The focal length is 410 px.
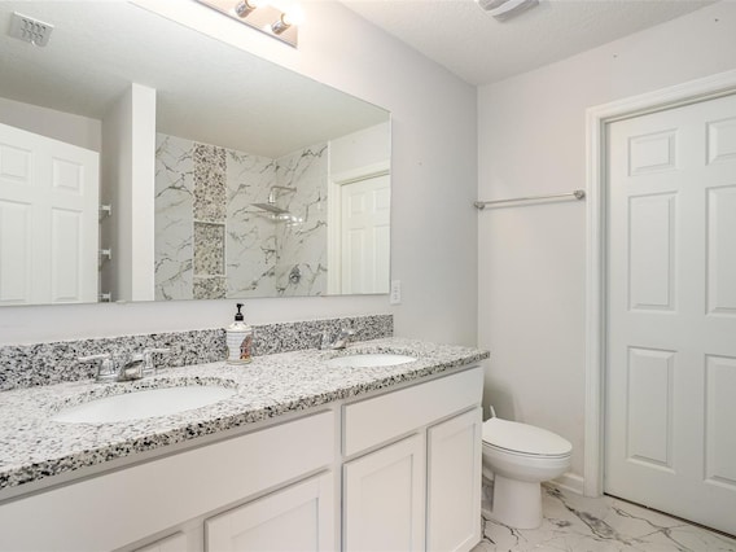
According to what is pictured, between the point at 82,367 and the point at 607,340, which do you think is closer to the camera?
the point at 82,367

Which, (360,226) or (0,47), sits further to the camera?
(360,226)

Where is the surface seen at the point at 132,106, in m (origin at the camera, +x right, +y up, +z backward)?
(-0.72, 0.52, -1.29)

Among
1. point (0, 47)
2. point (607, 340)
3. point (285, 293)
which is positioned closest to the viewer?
point (0, 47)

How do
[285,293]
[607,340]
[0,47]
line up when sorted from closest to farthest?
[0,47] → [285,293] → [607,340]

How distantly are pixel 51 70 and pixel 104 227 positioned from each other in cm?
44

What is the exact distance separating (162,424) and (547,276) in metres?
2.06

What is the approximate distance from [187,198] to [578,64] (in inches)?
82.0

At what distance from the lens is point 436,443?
4.60 feet

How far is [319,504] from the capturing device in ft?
3.44

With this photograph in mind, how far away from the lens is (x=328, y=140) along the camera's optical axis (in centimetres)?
180

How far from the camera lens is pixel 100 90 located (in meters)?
1.22

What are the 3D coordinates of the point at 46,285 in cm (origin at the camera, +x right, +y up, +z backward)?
(-85, -3, -113)

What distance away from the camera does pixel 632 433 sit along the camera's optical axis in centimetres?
205

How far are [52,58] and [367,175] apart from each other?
117 cm

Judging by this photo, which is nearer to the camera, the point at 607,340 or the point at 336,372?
the point at 336,372

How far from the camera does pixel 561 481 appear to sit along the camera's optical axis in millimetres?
2195

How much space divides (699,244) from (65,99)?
2483 millimetres

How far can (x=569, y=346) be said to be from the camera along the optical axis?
7.21 feet

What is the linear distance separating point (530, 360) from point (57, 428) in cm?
219

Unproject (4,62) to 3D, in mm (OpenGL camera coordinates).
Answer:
(-926, 545, -1085)

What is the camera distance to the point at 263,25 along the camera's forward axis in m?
1.54

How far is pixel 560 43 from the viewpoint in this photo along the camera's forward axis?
2.05 m
